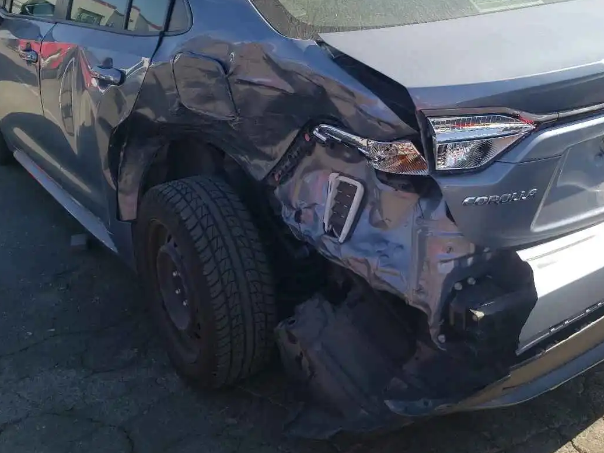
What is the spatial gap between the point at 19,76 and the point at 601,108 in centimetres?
321

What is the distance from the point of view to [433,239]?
1.83 m

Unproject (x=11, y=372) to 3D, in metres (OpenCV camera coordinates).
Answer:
(-1.15, 0.58, 3.06)

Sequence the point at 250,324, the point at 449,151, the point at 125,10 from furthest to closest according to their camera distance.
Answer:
1. the point at 125,10
2. the point at 250,324
3. the point at 449,151

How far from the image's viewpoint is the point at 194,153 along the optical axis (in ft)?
9.41

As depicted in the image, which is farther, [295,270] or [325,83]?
[295,270]

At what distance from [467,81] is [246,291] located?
105 centimetres

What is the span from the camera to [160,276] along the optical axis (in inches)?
115

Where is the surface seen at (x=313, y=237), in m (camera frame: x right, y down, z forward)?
(0.03, 0.03, 2.15)

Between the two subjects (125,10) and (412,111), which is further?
(125,10)

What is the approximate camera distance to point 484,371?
6.26 ft

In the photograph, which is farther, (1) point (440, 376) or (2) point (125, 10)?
(2) point (125, 10)

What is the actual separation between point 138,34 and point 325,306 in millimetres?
1357

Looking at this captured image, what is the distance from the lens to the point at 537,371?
1.99 meters

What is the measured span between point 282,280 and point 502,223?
94 cm

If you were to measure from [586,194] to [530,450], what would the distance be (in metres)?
0.94

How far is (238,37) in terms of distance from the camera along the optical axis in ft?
7.60

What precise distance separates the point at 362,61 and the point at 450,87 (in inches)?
11.0

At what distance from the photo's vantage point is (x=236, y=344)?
2.51 metres

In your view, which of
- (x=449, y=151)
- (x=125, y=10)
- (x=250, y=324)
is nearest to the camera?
(x=449, y=151)

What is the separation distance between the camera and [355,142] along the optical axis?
6.39 ft

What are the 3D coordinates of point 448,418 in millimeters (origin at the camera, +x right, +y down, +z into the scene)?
(518, 676, 2579)

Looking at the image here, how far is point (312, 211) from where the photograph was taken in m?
2.15
